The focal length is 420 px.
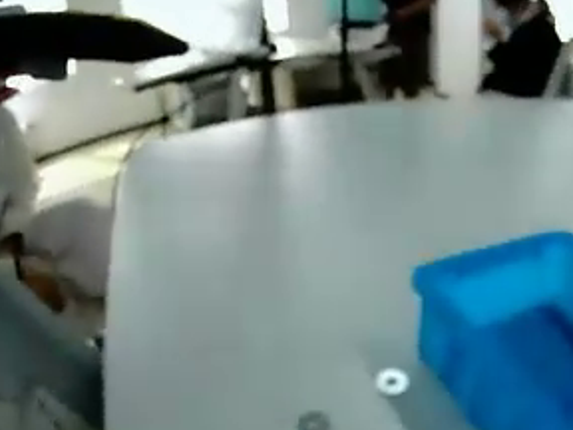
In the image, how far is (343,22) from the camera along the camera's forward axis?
1747 millimetres

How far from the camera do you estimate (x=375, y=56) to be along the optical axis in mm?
2110

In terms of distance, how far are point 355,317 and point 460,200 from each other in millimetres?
204

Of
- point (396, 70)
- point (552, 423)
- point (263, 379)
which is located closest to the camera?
point (552, 423)

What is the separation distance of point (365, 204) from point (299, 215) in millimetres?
65

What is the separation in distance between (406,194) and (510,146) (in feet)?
0.84

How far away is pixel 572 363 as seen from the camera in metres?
0.19

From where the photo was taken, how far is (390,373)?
0.21m

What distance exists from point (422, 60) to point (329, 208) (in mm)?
2307

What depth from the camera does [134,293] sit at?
30.2cm

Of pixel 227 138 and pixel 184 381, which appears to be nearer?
pixel 184 381

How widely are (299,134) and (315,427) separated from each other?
1.653ft

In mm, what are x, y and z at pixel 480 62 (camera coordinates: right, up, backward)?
(1605, 1396, -3233)

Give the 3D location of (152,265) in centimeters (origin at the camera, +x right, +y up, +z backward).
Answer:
(-11.2, -3.8, -33.6)

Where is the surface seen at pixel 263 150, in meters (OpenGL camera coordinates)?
(-0.032, 0.089, -0.575)

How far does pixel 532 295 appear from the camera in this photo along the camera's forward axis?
229 millimetres

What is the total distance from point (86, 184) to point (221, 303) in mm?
3059

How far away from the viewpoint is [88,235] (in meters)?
0.86

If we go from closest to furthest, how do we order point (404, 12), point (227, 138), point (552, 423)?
point (552, 423)
point (227, 138)
point (404, 12)

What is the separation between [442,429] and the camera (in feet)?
0.56

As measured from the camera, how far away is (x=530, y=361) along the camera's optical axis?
19.7 cm

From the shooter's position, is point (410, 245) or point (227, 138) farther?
point (227, 138)

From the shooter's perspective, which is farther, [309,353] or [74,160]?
[74,160]
